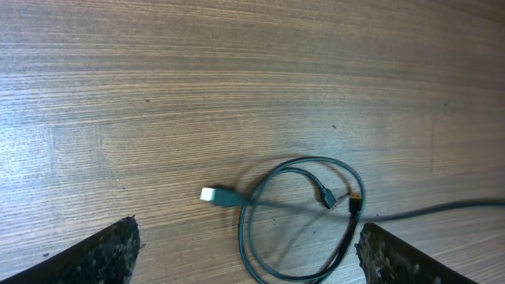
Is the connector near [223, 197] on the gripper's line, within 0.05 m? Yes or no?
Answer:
No.
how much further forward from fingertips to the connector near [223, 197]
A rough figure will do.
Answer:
15 cm.
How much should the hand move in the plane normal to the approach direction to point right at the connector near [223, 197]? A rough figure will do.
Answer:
Left 3 cm, down 10 cm.
